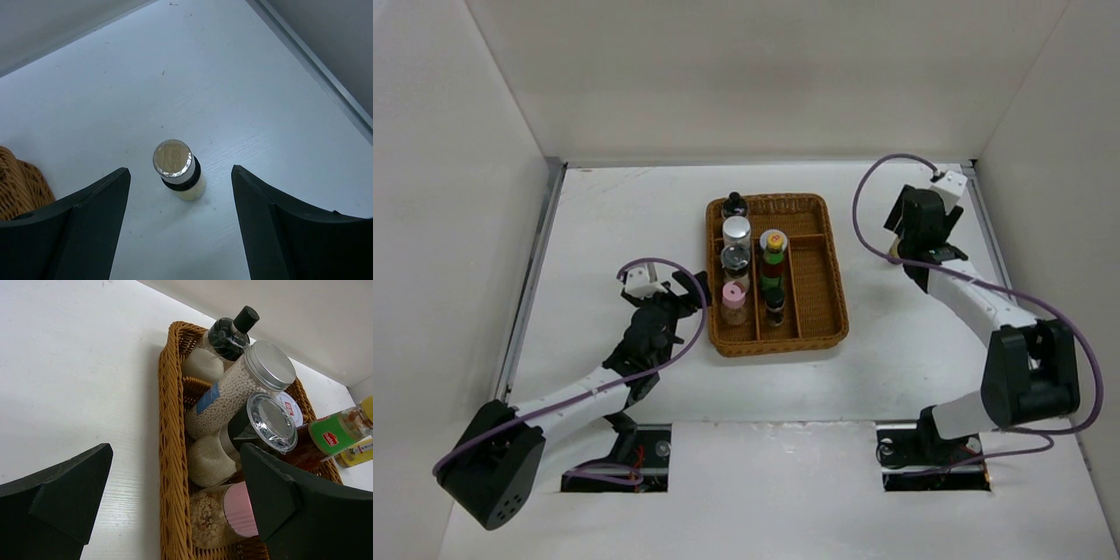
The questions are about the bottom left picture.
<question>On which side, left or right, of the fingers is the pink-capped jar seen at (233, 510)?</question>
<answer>right</answer>
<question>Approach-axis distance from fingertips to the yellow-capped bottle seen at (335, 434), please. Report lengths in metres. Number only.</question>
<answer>0.050</answer>
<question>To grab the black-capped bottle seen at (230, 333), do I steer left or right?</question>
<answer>right</answer>
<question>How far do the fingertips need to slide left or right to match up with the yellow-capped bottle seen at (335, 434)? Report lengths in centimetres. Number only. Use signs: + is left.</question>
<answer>-15.6</answer>
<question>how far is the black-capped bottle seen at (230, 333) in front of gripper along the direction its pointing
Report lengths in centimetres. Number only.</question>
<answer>19.4</answer>
